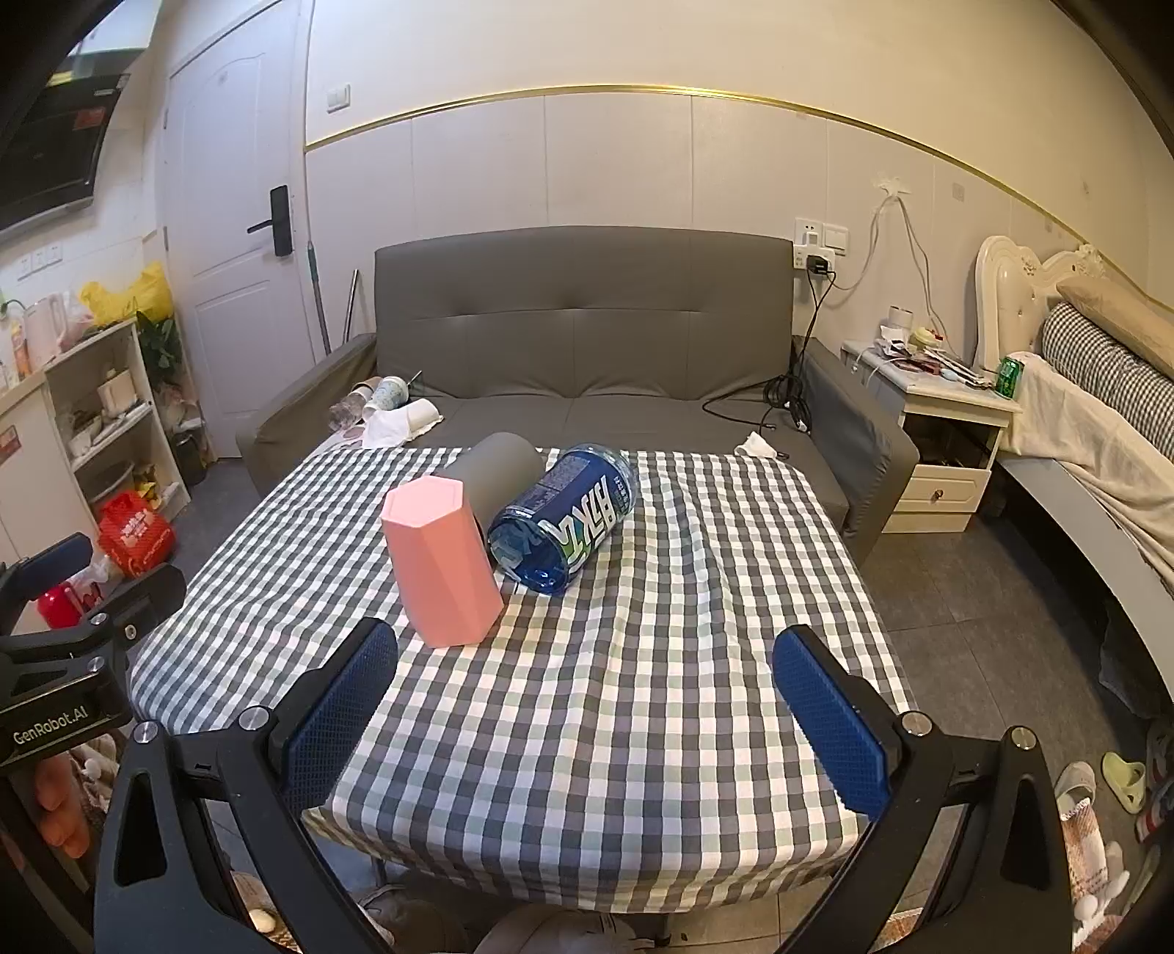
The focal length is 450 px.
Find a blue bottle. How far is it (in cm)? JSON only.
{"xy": [563, 518], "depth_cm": 28.3}
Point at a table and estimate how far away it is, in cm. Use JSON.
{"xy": [661, 698], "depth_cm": 23.7}
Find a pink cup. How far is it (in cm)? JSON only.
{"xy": [441, 562], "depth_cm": 23.6}
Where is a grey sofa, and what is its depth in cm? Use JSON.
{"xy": [580, 322], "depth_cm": 109.1}
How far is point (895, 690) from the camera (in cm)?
21.8
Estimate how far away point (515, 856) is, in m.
0.158
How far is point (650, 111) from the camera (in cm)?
87.3
